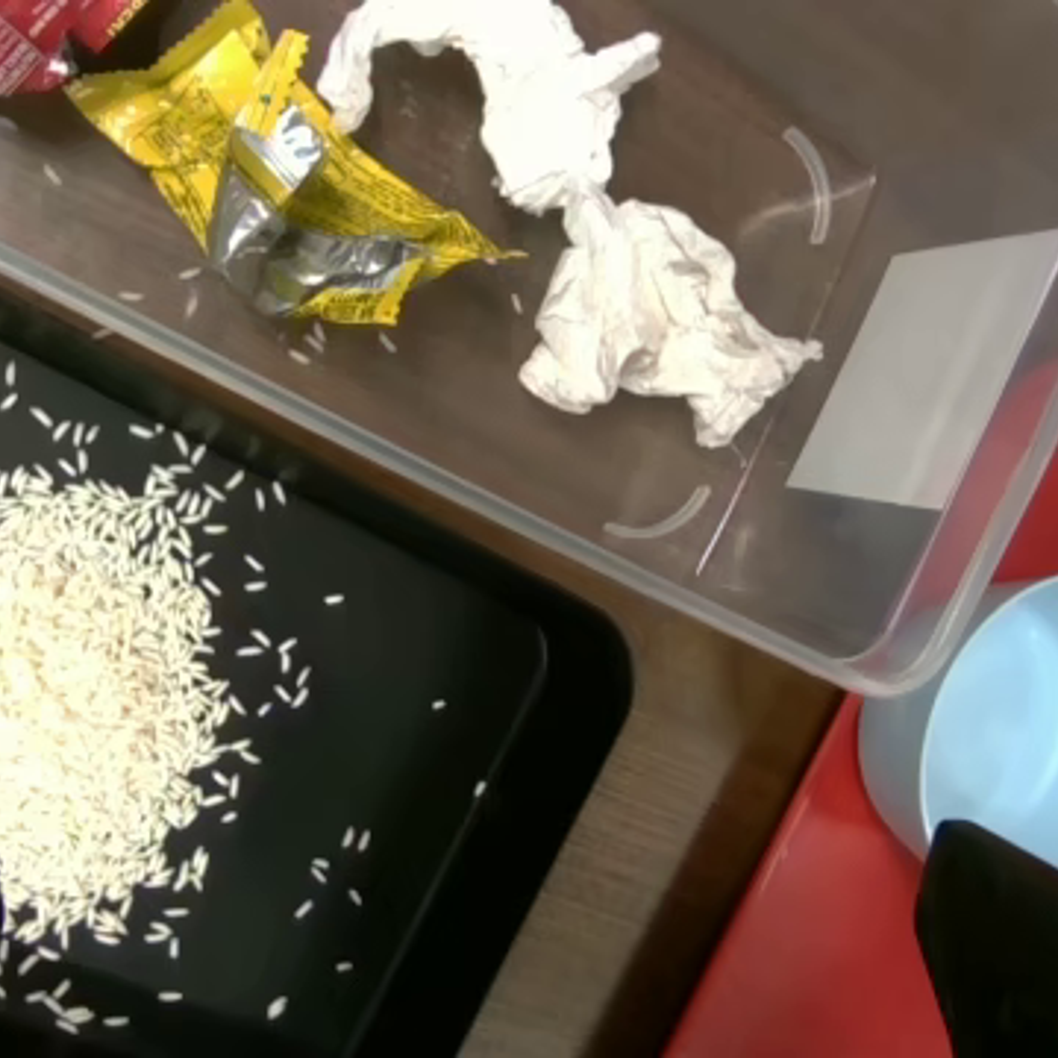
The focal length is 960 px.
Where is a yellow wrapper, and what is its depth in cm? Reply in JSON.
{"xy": [192, 113], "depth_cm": 24.6}
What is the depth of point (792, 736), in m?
0.330
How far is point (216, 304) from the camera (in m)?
0.261
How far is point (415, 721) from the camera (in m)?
0.288
